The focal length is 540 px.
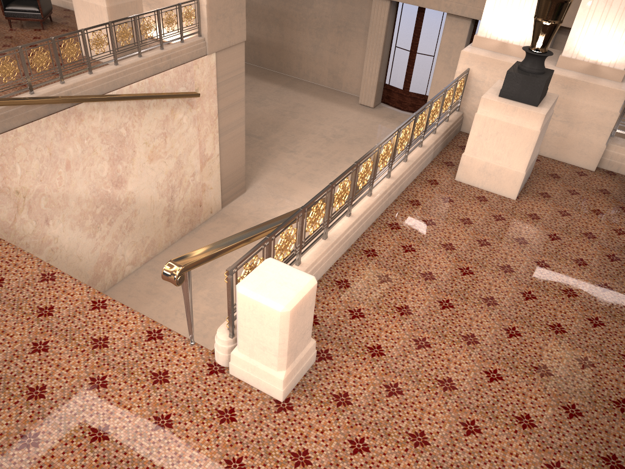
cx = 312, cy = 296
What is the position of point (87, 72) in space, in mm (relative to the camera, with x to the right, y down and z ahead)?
(-2907, -2892, 6950)

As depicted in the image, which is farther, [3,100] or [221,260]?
[221,260]

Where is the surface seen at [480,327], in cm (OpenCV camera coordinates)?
(135, 25, 432)

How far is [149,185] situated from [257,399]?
5931 mm

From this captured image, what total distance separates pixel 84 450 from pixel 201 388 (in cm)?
80

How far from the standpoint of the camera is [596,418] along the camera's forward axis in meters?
3.73

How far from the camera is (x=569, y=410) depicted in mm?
3762

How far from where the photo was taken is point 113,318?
4.07 metres

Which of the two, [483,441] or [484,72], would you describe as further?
[484,72]

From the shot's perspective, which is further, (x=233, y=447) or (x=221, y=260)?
(x=221, y=260)

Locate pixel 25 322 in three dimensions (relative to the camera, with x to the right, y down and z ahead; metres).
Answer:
(-2.12, 0.20, 3.97)

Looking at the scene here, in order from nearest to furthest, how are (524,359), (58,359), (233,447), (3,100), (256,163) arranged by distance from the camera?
(233,447) < (58,359) < (524,359) < (3,100) < (256,163)

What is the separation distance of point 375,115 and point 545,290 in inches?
435

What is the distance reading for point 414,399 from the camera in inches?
147

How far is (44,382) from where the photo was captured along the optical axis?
11.8 feet

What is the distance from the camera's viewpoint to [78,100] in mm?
6547

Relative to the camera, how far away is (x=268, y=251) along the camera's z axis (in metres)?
3.75

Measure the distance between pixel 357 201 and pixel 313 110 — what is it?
10.5 metres

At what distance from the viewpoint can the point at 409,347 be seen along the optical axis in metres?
4.10

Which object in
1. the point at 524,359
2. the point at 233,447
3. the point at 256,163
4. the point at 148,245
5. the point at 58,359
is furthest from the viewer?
the point at 256,163

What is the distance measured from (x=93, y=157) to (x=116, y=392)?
485 centimetres

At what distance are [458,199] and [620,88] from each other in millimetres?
2250

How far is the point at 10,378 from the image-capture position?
3587mm
